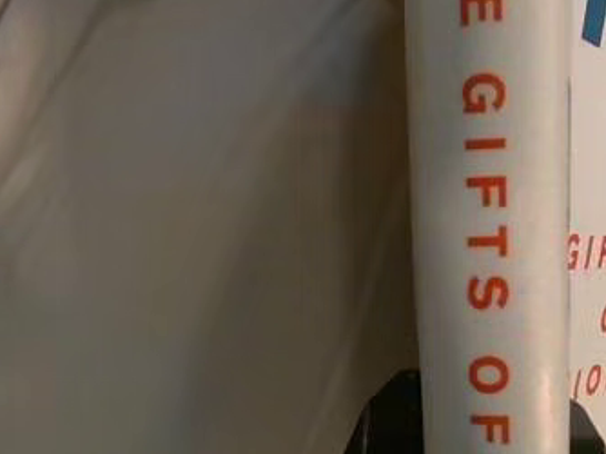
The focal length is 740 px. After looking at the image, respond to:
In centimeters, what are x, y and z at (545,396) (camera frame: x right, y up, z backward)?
(2.1, -1.5, -6.1)

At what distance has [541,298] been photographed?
0.06 m

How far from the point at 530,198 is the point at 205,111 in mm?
114

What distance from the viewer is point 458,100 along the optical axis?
0.208 ft

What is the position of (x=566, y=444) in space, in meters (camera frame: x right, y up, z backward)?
(0.024, -0.019, -0.062)

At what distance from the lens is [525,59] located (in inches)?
2.44

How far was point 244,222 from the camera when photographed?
151 millimetres

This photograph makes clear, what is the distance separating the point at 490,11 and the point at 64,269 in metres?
0.13

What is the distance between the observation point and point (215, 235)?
0.498 ft

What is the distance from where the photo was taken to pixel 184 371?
14.3 cm

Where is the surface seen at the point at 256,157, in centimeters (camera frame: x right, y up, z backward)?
(-0.9, 1.4, -15.4)

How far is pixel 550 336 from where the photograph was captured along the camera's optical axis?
0.202 feet

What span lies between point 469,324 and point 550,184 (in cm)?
1.4

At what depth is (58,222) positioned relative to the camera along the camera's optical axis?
0.601 ft

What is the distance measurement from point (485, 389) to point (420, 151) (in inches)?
0.85

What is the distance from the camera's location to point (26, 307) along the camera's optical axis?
0.577 ft
